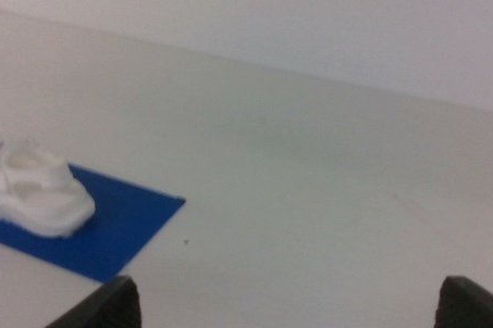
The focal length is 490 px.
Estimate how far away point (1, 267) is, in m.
0.327
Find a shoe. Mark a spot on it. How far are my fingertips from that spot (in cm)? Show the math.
Where the fingertips would meet: at (291, 308), depth ≈ 11.9 cm
Shoe: at (11, 184), depth ≈ 34.0 cm
Ahead = object depth − fingertip depth = 34.0 − 11.9 = 22.1 cm
Right of the fingertips ≈ -18.0 cm
Down from the fingertips ≈ -2.7 cm
Straight-line distance = √(ahead² + right² + down²) = √(22.1² + (-18.0)² + (-2.7)²) = 28.6 cm
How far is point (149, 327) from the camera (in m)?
0.296
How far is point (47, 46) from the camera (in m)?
0.610
